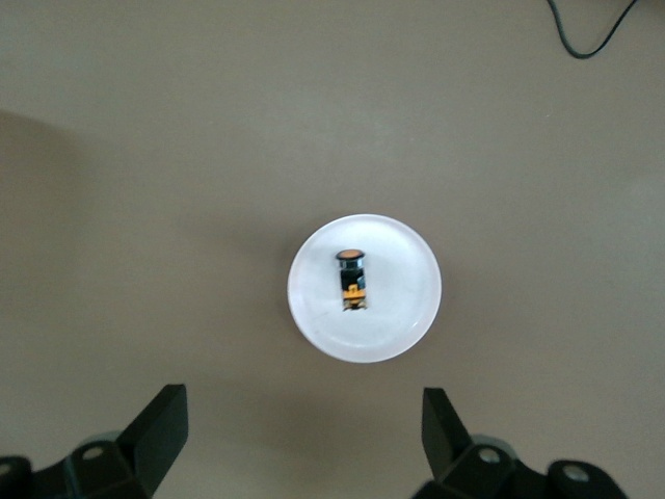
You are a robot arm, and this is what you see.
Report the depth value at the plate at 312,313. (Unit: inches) ~19.8 in
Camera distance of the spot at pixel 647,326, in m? ~0.502 m
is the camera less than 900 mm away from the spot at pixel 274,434 Yes
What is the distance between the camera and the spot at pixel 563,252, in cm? ~49.0 cm
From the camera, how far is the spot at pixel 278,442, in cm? ~54.1 cm
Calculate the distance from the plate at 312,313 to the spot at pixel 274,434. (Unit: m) ~0.180 m
